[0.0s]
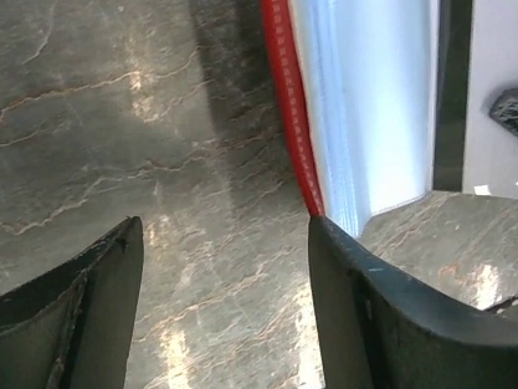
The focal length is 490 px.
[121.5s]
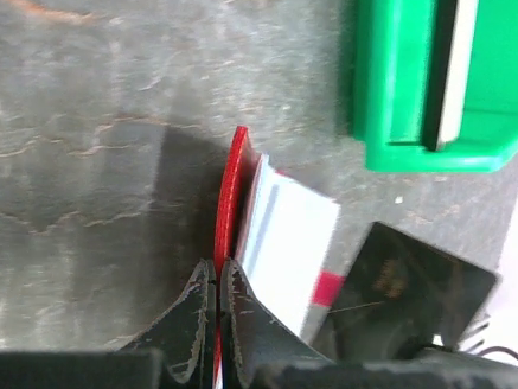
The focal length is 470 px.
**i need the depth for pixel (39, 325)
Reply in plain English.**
About 151mm from the camera.

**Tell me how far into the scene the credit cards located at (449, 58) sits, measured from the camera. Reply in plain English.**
235mm or so.

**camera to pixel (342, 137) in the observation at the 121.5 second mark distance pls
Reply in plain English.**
About 281mm from the camera.

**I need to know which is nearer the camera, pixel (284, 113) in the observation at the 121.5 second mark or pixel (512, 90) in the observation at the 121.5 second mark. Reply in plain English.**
Pixel (284, 113) in the observation at the 121.5 second mark.

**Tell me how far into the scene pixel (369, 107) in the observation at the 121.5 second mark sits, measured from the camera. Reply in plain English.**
Approximately 247mm.

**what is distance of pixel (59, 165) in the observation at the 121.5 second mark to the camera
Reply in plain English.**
It's about 146mm away.

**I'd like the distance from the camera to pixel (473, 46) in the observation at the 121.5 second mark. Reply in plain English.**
366mm or so.

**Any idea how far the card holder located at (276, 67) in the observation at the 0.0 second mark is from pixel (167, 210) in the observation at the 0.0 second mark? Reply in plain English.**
Estimated: 61mm.

